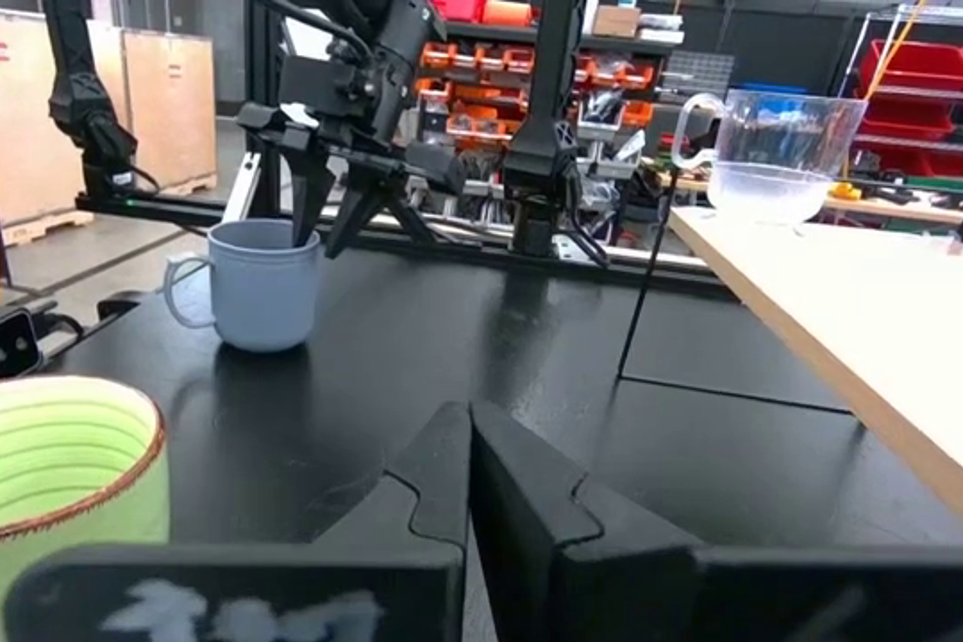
[request] Suppose the grey-blue mug located at (265, 270) is to be moved into the green mug located at (15, 473)'s column of the photo. Is the needed shift toward the left?
[reply] yes
[request] To decrease the gap between the green mug located at (15, 473) and the grey-blue mug located at (265, 270) by moving only the green mug located at (15, 473), do I sweep it right or left in the image?
[reply] right
[request] Is the claim 'the grey-blue mug located at (265, 270) is nearer the camera than the green mug located at (15, 473)' true?
[reply] no
[request] Trimming the picture strip by strip from its top, does the grey-blue mug located at (265, 270) survive longer than the green mug located at (15, 473)?
[reply] no
